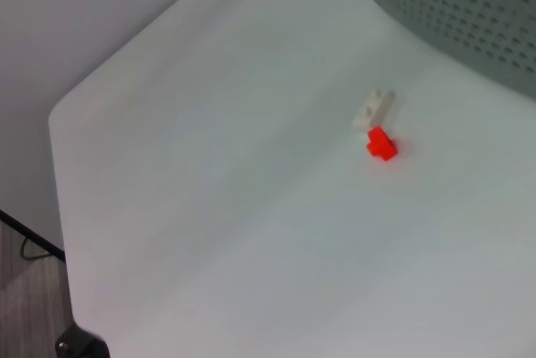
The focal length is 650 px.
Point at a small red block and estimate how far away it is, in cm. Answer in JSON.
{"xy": [382, 147], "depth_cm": 40.3}
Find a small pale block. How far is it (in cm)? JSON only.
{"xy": [372, 113], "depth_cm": 43.4}
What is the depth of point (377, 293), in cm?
34.8
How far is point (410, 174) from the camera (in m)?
0.39
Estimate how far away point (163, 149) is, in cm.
57.0
